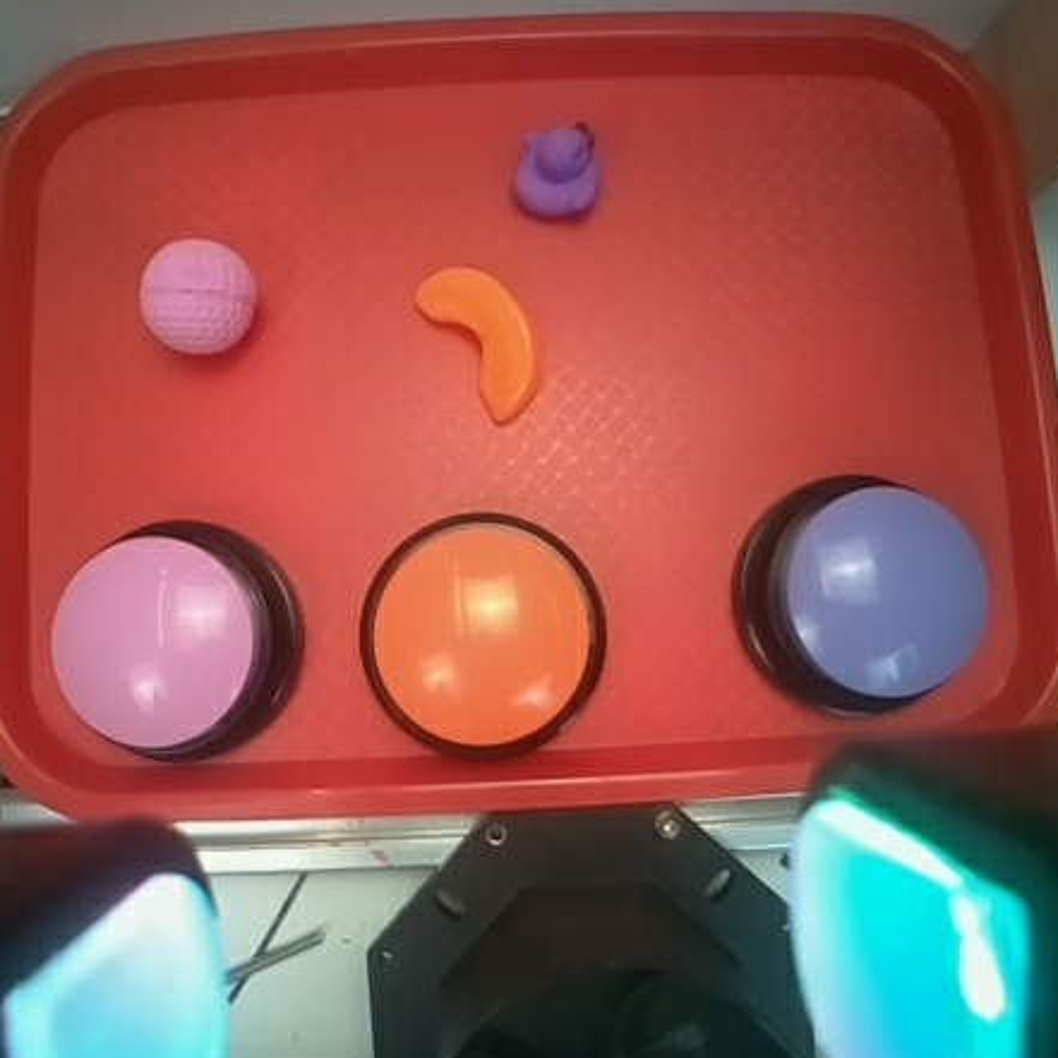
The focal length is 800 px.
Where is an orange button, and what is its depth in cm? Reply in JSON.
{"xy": [483, 632], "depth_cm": 25.5}
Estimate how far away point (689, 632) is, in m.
0.29
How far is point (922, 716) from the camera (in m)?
0.29
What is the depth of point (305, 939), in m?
0.29
